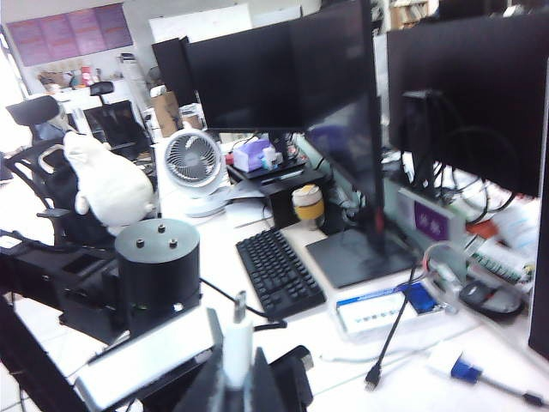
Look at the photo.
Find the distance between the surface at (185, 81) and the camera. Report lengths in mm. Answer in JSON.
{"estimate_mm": 2937}
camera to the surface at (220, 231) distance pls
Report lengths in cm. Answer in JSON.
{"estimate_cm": 129.2}
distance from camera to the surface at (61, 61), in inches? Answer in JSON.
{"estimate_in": 184.7}
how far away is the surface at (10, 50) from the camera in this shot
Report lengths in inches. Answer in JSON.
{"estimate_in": 176.4}
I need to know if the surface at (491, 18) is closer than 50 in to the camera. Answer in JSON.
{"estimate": true}
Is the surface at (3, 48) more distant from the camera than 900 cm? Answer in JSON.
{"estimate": false}
